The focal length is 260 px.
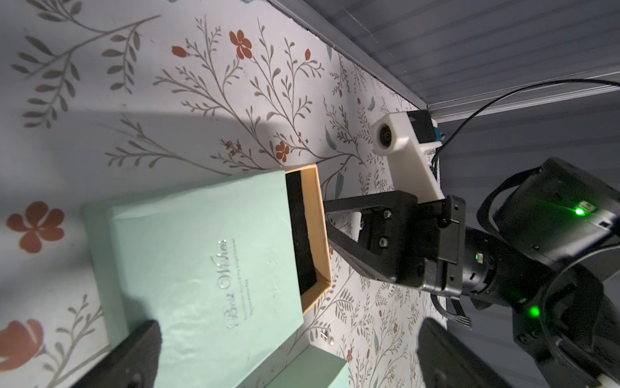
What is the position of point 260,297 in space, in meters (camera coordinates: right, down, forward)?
(-0.027, 0.051, 0.138)

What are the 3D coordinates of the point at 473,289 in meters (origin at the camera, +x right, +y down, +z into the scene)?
(0.129, 0.071, 0.225)

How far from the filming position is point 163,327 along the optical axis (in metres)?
0.10

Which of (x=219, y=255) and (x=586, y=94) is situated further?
(x=586, y=94)

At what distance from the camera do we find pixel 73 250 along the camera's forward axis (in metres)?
0.10

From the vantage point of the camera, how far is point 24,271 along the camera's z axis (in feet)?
0.29

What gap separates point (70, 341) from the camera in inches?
3.93

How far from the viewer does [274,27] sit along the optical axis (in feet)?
0.66

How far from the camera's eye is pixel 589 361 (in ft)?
0.65

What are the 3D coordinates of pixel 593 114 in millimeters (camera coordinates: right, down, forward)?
(544, -146, 554)

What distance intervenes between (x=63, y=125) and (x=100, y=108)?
0.63 inches

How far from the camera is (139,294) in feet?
0.30

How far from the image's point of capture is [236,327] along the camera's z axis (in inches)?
4.95

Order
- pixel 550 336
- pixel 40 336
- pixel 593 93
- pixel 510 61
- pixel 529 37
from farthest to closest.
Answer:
pixel 593 93, pixel 510 61, pixel 529 37, pixel 550 336, pixel 40 336

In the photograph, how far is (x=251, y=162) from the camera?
18.0cm

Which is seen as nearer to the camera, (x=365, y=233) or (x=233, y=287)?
(x=233, y=287)

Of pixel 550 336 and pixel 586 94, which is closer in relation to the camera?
pixel 550 336

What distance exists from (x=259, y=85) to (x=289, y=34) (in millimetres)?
61

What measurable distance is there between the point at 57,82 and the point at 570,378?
343mm

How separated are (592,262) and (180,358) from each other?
270mm

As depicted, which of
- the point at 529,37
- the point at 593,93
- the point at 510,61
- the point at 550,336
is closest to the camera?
the point at 550,336

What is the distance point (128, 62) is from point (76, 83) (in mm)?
25

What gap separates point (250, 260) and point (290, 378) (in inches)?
4.43
